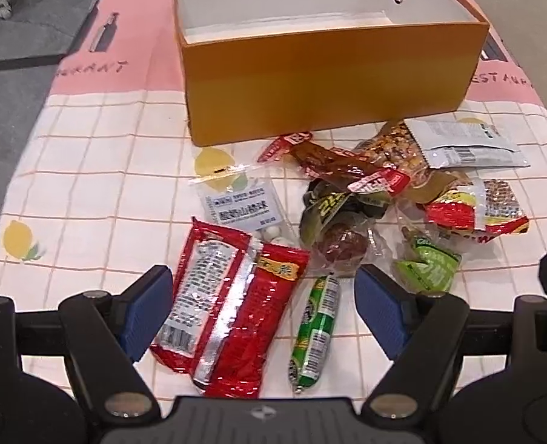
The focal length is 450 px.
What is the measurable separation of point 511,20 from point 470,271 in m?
0.486

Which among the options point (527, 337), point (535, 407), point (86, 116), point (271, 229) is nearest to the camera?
point (535, 407)

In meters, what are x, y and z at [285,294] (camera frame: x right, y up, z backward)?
(0.008, -0.049, -0.307)

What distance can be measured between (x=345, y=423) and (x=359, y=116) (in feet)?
1.297

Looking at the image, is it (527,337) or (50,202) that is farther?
(50,202)

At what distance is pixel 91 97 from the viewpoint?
17.61 inches

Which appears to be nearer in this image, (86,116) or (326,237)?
(326,237)

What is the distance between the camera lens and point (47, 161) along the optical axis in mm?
393

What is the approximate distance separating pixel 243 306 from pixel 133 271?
10.0cm

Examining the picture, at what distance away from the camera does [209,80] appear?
35.0 cm

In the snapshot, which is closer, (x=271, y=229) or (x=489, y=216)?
(x=489, y=216)

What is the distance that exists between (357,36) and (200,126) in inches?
6.19

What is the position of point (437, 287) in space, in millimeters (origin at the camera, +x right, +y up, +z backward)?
(114, -47, -299)

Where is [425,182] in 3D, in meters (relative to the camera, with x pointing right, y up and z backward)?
(0.132, 0.032, -0.378)

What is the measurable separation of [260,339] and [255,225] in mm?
94

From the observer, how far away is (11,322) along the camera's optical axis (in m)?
0.081

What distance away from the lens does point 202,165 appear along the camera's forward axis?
400mm

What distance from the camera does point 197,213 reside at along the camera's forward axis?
37.1cm

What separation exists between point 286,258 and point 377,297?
0.660 feet

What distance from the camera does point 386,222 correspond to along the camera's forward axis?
1.240 ft

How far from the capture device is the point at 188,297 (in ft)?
0.962

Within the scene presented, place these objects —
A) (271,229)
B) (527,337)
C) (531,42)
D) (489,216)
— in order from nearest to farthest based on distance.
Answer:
(527,337), (489,216), (271,229), (531,42)

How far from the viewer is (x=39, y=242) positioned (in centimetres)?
34.5
